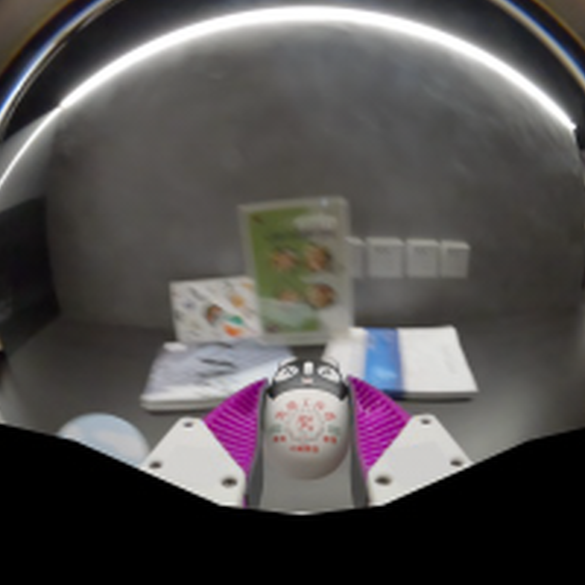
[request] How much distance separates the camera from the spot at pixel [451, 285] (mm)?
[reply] About 598 mm.
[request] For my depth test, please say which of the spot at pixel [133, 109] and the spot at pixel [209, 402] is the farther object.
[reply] The spot at pixel [133, 109].
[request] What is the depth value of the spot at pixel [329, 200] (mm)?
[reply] About 482 mm.
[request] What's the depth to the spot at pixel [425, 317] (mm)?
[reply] About 632 mm.
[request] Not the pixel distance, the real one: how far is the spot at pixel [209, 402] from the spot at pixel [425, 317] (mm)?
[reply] About 571 mm.
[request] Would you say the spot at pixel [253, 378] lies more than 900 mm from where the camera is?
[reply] No.
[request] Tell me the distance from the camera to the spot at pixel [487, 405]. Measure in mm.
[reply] About 320 mm.
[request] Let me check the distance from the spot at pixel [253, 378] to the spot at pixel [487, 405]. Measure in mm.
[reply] About 443 mm.
